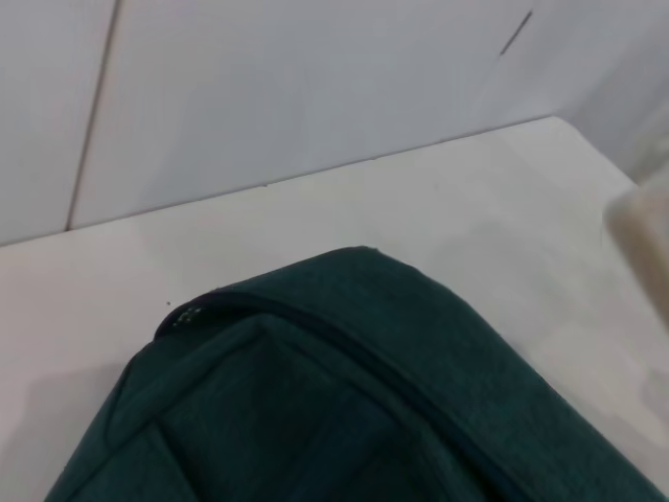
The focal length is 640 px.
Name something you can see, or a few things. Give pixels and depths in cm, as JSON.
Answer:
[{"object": "pale wall", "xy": [314, 84], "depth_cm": 42.5}]

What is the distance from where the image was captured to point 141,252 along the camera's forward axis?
15.74 inches

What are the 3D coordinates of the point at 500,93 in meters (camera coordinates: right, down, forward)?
(0.172, -0.161, 0.641)

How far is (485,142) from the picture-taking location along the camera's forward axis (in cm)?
69.3

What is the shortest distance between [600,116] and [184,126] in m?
0.757

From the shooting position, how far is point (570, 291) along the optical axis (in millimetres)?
580

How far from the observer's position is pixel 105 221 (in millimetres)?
402

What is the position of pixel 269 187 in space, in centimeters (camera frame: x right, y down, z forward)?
(-4.6, -5.1, 49.2)

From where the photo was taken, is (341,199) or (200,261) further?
(341,199)

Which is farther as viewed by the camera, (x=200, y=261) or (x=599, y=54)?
(x=599, y=54)

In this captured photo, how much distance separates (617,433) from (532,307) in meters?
0.115

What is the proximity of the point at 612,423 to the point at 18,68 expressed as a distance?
45.7cm

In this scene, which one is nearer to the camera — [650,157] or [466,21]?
[466,21]

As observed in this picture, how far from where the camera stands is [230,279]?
417mm

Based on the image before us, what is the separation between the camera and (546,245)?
2.014ft

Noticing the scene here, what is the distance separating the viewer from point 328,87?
1.436 feet

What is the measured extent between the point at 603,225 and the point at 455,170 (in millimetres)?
185

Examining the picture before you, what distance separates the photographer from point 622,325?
0.578 meters
